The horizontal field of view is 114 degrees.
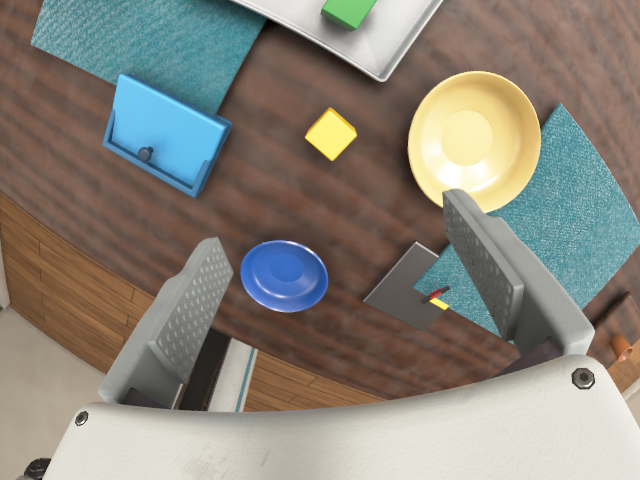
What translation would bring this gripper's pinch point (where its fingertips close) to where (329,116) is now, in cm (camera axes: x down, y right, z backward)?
(-13.6, 0.6, -19.6)

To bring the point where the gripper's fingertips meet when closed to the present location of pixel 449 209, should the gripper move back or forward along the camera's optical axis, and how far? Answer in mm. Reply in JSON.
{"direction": "back", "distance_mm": 22}

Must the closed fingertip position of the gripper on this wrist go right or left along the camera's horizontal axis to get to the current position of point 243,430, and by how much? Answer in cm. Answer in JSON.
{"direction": "left", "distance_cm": 1.7}

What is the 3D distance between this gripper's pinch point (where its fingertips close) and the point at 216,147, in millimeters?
287

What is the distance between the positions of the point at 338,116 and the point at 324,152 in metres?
0.05

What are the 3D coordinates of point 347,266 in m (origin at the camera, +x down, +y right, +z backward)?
(0.041, 0.042, -0.491)

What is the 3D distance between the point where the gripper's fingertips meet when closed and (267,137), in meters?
0.29

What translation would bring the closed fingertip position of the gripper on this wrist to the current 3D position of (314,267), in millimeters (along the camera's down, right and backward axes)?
(43, -13, -334)

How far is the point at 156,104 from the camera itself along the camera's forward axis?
13.47 inches

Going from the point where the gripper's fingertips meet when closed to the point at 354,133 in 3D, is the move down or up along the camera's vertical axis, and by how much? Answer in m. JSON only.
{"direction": "up", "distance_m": 0.119}

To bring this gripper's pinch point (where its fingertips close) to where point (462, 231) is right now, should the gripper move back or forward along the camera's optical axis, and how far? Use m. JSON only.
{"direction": "back", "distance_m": 0.035}

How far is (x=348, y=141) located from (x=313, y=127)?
43mm

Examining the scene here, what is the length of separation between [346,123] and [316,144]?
0.04m

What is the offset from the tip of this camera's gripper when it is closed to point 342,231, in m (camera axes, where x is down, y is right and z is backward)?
(-0.010, 0.028, -0.315)

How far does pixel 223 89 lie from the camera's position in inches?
13.93

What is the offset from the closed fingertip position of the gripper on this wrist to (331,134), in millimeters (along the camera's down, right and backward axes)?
(-117, 8, -206)

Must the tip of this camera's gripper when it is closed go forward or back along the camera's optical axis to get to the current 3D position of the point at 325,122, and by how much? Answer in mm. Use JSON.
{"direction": "forward", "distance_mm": 199}

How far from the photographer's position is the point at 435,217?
1.451 ft

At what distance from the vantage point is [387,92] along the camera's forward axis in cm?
36.2

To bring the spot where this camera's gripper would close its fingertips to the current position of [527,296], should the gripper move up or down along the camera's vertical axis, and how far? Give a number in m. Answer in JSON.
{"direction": "down", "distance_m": 0.017}
